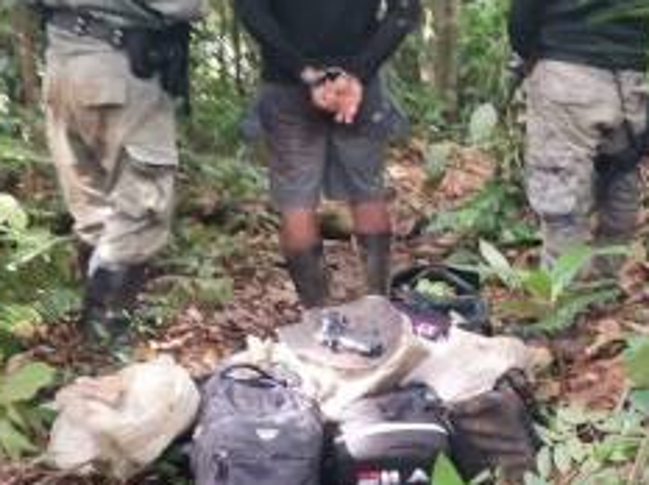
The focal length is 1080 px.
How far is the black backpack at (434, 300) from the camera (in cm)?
413.7
